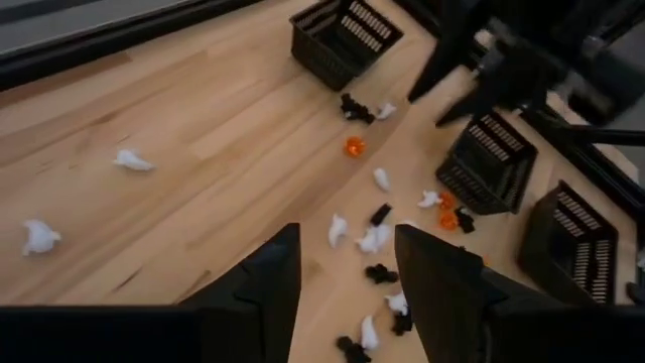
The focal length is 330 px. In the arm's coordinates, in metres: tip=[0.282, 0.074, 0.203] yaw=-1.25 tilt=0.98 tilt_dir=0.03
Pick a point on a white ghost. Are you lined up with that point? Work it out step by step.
White ghost: pixel (43, 236)
Where the gripper would land if lowered straight down: (238, 332)
Error right in the picture ≈ -0.157 m
Error up in the picture ≈ 0.056 m
Picture right, in the arm's axes = (cos(yaw), sin(yaw)) = (cos(-1.25), sin(-1.25)) = (0.315, -0.949)
Picture up, in the arm's axes = (-sin(yaw), cos(yaw)) = (0.949, 0.315)
Move = error right × picture right + error up × picture up = -0.157 × (0.315, -0.949) + 0.056 × (0.949, 0.315) = (0.004, 0.167) m
New position = tip + move = (0.282, 0.074) + (0.004, 0.167) = (0.286, 0.241) m
Distance to move = √(0.004² + 0.167²) = 0.167 m
Lined up (within 0.02 m)? 0.167 ≥ 0.02, so no
